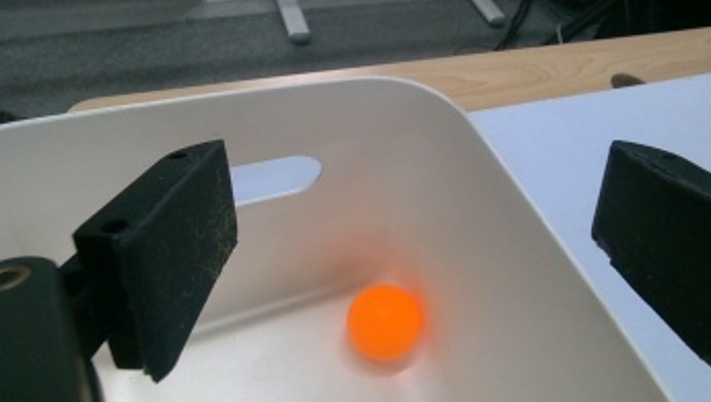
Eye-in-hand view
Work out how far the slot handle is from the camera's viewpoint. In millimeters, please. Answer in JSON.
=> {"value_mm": 323}
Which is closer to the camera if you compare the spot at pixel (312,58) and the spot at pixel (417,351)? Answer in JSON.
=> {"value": "spot at pixel (417,351)"}
